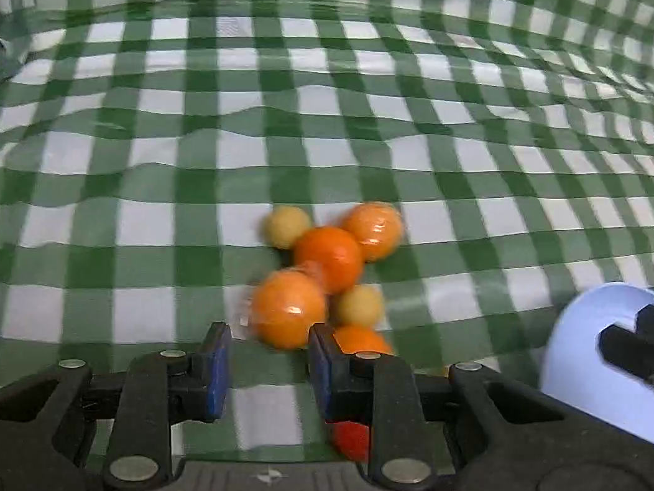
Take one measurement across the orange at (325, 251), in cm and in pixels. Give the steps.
True span ≈ 3.9 cm
Opposite edges: (304, 233), (357, 279)
Span in the image = √((357 - 304)² + (279 - 233)²) = 70 px
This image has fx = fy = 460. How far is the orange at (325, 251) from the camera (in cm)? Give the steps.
Depth = focal length × true span / span in the image = 460 × 3.9 / 70 = 25.6 cm
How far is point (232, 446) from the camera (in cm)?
20.2
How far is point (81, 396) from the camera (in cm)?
8.3
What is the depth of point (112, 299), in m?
0.237
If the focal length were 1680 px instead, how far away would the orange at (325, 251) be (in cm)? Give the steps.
Depth = focal length × true span / span in the image = 1680 × 3.9 / 70 = 93.6 cm
